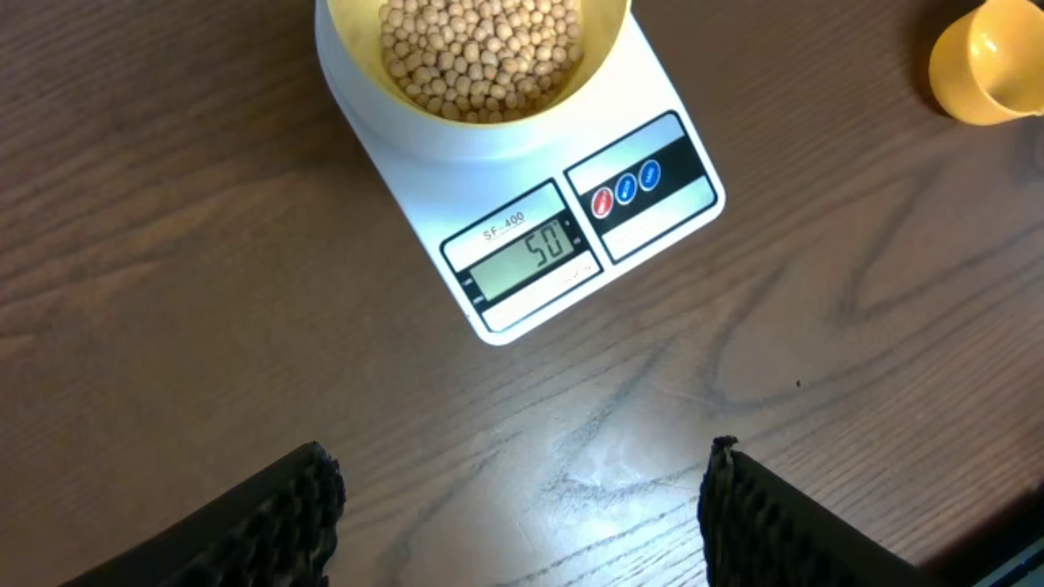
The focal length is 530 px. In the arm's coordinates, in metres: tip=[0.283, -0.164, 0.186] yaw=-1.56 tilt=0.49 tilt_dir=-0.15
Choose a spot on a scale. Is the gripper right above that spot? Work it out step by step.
Scale: pixel (561, 245)
Where the gripper would land: (493, 365)
Offset right in the image: about 0.034 m
Offset up in the image: about 0.064 m
Image right, in the arm's axes = (cos(yaw), sin(yaw)) = (cos(-1.56), sin(-1.56)) = (0.011, -1.000)
Image up, in the arm's axes = (-sin(yaw), cos(yaw)) = (1.000, 0.011)
Move = offset right * image right + offset up * image up = 0.034 * (0.011, -1.000) + 0.064 * (1.000, 0.011) = (0.064, -0.033) m
Goal = tip + move = (0.283, -0.164) + (0.064, -0.033) = (0.347, -0.197) m
Distance to move = sqrt(0.064^2 + (-0.033)^2) = 0.072 m
Lined up (within 0.02 m)? 0.072 >= 0.02, so no
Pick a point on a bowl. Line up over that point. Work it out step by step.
Bowl: pixel (475, 59)
Where the gripper would land: (493, 365)
Offset right in the image: about -0.010 m
Offset up in the image: about 0.140 m
Image right, in the arm's axes = (cos(yaw), sin(yaw)) = (cos(-1.56), sin(-1.56)) = (0.011, -1.000)
Image up, in the arm's axes = (-sin(yaw), cos(yaw)) = (1.000, 0.011)
Move = offset right * image right + offset up * image up = -0.010 * (0.011, -1.000) + 0.140 * (1.000, 0.011) = (0.140, 0.012) m
Goal = tip + move = (0.283, -0.164) + (0.140, 0.012) = (0.423, -0.152) m
Distance to move = sqrt(0.140^2 + 0.012^2) = 0.141 m
Lined up to begin with (within 0.02 m)? 0.141 >= 0.02, so no
